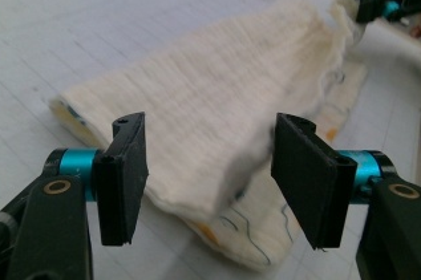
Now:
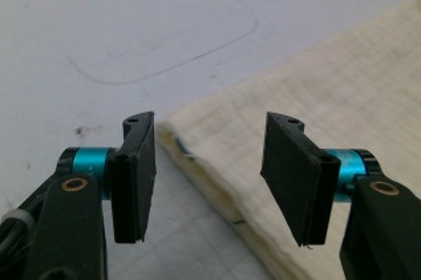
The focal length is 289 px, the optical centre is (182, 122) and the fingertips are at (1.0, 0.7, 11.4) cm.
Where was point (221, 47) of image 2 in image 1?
[79, 11]
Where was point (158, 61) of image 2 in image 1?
[18, 19]
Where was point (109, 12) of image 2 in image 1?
out of view
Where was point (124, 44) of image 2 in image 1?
out of view
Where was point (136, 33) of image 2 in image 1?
out of view
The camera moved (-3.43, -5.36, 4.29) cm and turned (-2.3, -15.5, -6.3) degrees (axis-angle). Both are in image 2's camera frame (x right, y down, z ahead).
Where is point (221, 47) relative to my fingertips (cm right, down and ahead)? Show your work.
Same point in image 1: (79, 11)
Lens distortion: small
With the camera's turn undone = (79, 11) rotated by (2.3, 15.5, 6.3) degrees = (173, -3)
Shift in y = -3 − 47 = -50 px
Pixels from centre = -3 − 122 = -125 px
Depth = (focal length × move down − pixels from centre × move ahead) / shift = (289 × (-5.36) − (-125) × 4.29) / (-50) = (-1549.04 − (-536.25)) / (-50) = -1012.79 / (-50) = 20.3 cm
Right of the camera = (x − centre x) × depth / focal length = (221 − 182) × 20.3 / 289 = 2.7 cm
Down from the camera = (y − centre y) × depth / focal length = (47 − 122) × 20.3 / 289 = -5.3 cm
From the fingertips = (right, down, depth) − fingertips = (2.7, -5.3, 20.3) − (1.0, 0.7, 11.4) = (1.7, -6.0, 8.9) cm
Is that point where the fingertips would close? no
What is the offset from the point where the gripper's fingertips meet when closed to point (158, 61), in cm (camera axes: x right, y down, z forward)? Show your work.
Same point in image 1: (18, 19)
Lens distortion: small
With the camera's turn undone = (18, 19) rotated by (2.3, 15.5, 6.3) degrees = (119, 5)
Shift in y = 5 − 61 = -56 px
Pixels from centre = 5 − 122 = -117 px
Depth = (focal length × move down − pixels from centre × move ahead) / shift = (289 × (-5.36) − (-117) × 4.29) / (-56) = (-1549.04 − (-501.93)) / (-56) = -1047.11 / (-56) = 18.7 cm
Right of the camera = (x − centre x) × depth / focal length = (158 − 182) × 18.7 / 289 = -1.6 cm
Down from the camera = (y − centre y) × depth / focal length = (61 − 122) × 18.7 / 289 = -3.9 cm
From the fingertips = (right, down, depth) − fingertips = (-1.6, -3.9, 18.7) − (1.0, 0.7, 11.4) = (-2.6, -4.6, 7.3) cm
Is that point where the fingertips would close? no
